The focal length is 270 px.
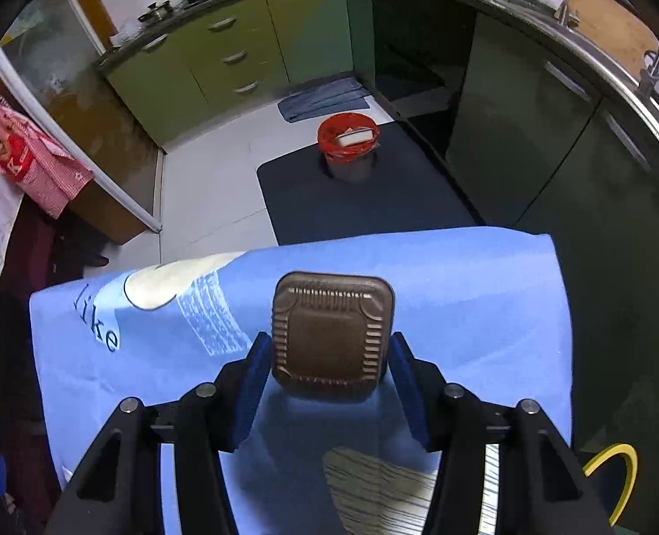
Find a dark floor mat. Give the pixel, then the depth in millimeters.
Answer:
(354, 194), 1083 millimeters

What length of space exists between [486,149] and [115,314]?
3.136ft

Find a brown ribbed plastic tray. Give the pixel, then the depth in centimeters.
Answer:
(332,331), 11.1 centimeters

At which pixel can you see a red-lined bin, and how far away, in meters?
(348, 138), 0.969 meters

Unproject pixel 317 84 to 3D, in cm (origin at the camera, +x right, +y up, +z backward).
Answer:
(-7.4, 112.8, -139.3)

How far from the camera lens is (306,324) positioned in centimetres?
11.2

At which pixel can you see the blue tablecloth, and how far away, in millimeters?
(463,291), 154 millimeters

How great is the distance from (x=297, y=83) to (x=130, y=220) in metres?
1.214

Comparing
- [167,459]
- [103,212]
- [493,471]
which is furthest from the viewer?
[103,212]

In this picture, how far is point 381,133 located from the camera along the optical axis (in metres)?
1.204

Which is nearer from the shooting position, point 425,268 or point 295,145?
point 425,268

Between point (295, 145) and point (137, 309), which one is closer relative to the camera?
point (137, 309)

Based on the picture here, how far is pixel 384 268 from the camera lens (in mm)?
164

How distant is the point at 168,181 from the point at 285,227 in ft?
2.856

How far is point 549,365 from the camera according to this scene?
13.4cm

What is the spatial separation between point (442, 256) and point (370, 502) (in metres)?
0.170

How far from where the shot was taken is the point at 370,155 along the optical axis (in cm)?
99.8

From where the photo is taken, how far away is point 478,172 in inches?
31.27

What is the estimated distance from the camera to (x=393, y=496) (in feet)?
0.409

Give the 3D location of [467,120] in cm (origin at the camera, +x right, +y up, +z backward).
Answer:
(45.3, 48.7, -71.3)

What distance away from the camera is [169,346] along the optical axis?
0.176m
